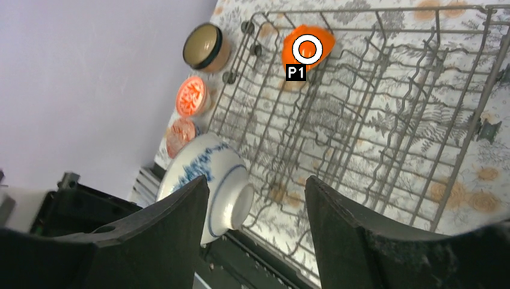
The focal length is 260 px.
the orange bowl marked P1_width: 10.4 centimeters
